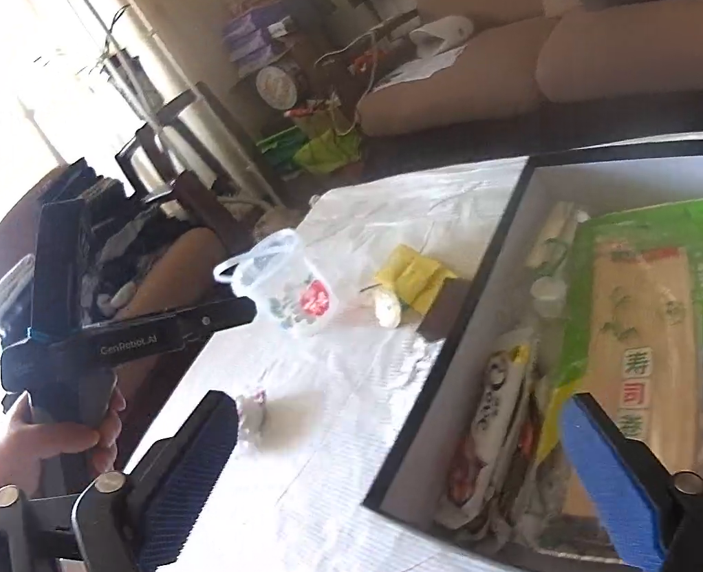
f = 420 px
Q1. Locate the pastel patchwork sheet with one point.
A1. I can't find the pastel patchwork sheet in this picture.

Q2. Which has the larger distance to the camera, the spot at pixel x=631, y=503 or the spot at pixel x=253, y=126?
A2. The spot at pixel x=253, y=126

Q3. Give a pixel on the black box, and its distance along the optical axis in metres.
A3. x=670, y=345, 0.220 m

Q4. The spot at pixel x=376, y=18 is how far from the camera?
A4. 1.648 m

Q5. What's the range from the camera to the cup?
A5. 0.518 m

